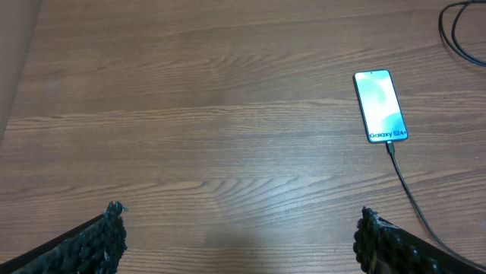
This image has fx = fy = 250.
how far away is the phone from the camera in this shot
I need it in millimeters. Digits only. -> 495
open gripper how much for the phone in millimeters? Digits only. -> 77
